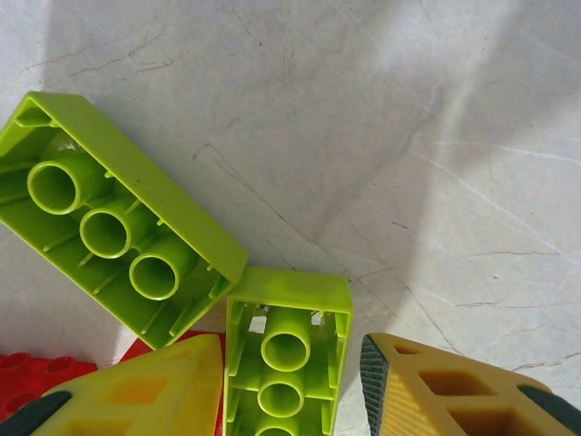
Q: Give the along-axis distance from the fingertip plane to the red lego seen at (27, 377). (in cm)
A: 1.2cm
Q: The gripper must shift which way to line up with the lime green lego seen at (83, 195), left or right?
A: left
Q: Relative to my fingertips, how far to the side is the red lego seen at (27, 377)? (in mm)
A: 85mm left
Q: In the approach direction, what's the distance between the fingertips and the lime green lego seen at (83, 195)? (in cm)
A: 1.2cm
